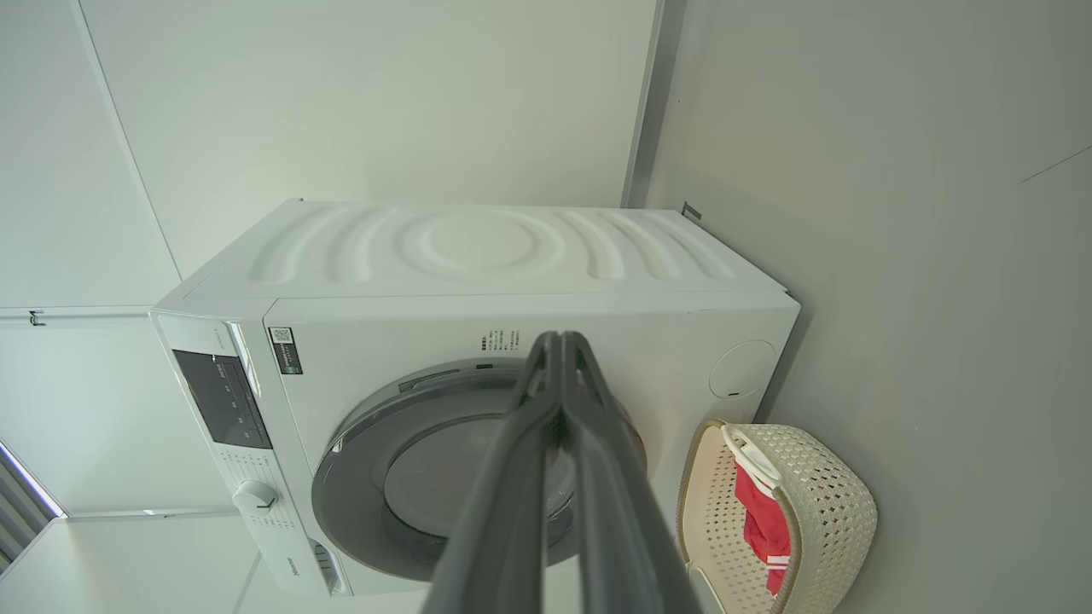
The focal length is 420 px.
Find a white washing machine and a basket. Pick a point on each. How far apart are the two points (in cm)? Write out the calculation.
White washing machine: pixel (351, 331), depth ~ 47.3 cm
Basket: pixel (824, 497), depth ~ 44.6 cm
Difference in the image plane ~ 55.4 cm
Depth difference = 47.3 - 44.6 = 2.7 cm
Total distance = sqrt(difference in the image plane**2 + depth difference**2) = sqrt(55.4**2 + 2.7**2) = 55.5 cm
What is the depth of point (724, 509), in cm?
63.3
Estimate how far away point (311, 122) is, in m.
0.85
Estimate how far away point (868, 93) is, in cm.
47.5
